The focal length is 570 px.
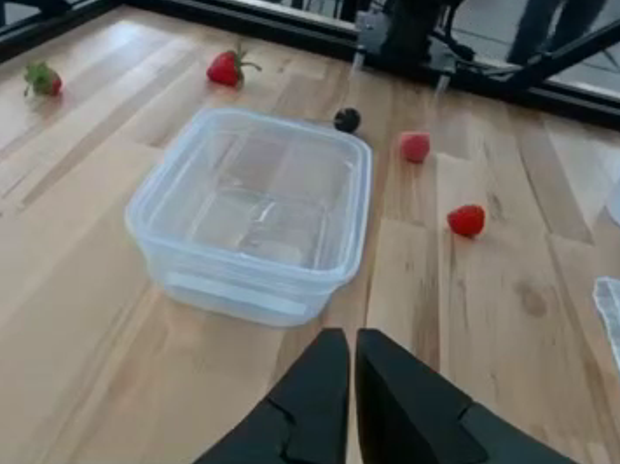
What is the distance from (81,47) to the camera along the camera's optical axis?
0.585 metres

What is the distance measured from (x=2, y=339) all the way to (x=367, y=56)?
54.4 cm

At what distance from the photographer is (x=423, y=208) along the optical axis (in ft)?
1.495

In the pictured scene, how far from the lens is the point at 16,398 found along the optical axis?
0.247m

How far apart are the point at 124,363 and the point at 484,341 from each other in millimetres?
207

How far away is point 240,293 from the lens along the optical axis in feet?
0.979

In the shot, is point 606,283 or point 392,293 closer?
point 392,293

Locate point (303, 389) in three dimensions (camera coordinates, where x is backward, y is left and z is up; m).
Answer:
(-0.077, 0.001, -0.022)

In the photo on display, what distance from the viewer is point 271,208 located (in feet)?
1.350

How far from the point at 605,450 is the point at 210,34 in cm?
60.5

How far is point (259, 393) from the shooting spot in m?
0.276

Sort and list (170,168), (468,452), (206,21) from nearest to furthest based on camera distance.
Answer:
(468,452) < (170,168) < (206,21)

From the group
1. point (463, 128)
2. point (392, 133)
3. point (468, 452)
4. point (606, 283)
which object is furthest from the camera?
point (463, 128)

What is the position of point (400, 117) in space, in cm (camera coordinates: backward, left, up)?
(-60.1, -9.5, 12.0)

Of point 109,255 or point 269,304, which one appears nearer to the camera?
point 269,304

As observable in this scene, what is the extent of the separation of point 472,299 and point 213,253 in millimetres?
184

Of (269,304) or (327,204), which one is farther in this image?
(327,204)

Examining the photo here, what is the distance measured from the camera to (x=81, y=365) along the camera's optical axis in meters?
0.268

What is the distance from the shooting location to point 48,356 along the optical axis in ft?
0.884

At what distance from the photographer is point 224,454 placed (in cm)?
6.0

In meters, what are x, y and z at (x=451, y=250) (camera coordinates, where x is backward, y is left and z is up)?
(-0.413, -0.103, -0.014)

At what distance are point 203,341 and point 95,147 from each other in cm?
21.1

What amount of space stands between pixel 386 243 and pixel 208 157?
0.457 feet
